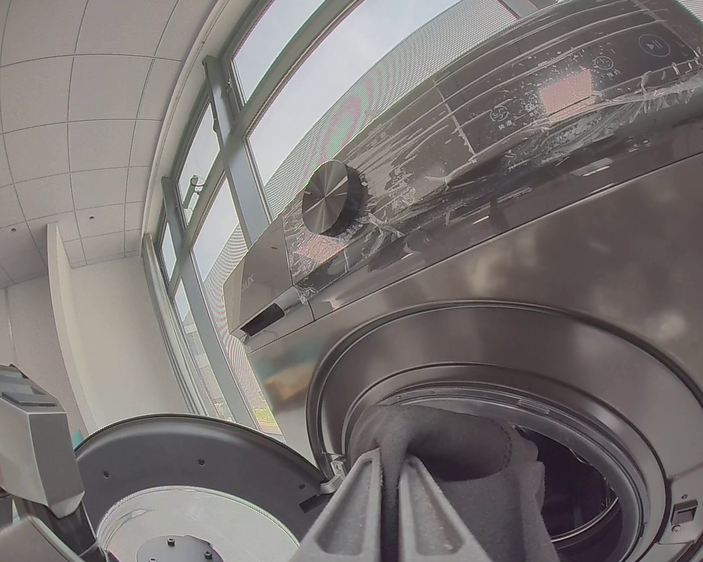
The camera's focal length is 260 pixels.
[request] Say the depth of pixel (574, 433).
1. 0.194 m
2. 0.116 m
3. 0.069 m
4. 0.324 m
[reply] 2
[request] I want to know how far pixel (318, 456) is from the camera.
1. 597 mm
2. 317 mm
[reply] 2
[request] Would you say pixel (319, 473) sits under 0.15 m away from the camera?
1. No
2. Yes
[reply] 1
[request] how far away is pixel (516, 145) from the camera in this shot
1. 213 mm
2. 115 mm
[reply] 2
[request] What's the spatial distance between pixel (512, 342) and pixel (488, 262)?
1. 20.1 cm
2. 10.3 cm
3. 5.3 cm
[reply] 3
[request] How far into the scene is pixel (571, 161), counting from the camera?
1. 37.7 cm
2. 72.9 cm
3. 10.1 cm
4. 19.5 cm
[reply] 3
